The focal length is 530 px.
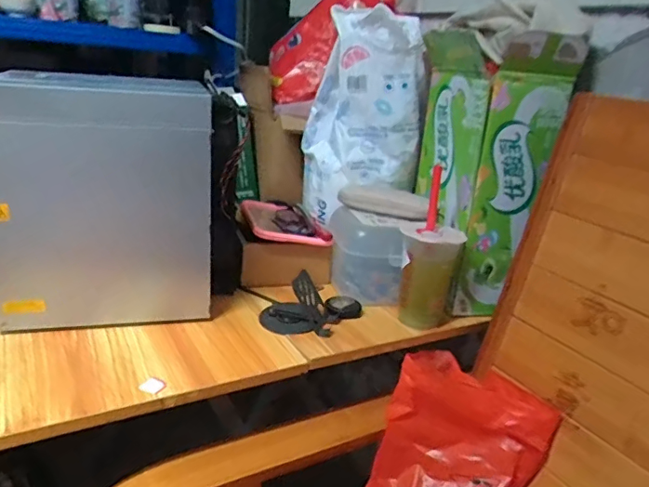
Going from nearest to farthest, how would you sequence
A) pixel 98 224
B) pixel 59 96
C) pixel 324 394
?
1. pixel 59 96
2. pixel 98 224
3. pixel 324 394

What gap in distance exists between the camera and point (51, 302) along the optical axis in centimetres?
64.1

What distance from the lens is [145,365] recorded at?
1.978ft

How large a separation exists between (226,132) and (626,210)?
1.610ft

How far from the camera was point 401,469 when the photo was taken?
2.294 feet

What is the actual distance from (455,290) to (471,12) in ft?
1.309

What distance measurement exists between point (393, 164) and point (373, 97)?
11.7cm

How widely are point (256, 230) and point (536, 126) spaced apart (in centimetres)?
41.8

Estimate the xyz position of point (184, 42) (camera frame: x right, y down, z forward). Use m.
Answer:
(-0.499, -0.718, 1.904)

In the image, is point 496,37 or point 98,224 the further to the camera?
point 496,37

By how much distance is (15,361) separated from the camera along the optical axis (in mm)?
586

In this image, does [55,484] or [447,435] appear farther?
[55,484]

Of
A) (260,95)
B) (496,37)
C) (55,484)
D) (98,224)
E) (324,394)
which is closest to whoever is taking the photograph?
(98,224)

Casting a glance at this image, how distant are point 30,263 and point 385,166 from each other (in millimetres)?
544

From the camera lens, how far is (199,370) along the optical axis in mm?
601

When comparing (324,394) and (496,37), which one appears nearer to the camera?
(496,37)

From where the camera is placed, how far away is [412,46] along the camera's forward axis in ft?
2.838

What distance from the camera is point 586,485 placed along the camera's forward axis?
0.600 metres

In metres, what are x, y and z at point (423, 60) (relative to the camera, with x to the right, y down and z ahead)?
(0.162, -0.299, 0.875)

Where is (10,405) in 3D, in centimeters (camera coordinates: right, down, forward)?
(-30.4, 15.7, 51.8)

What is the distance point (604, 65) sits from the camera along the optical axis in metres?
0.823

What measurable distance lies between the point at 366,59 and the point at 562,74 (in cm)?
29.5

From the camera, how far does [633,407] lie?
1.852 ft
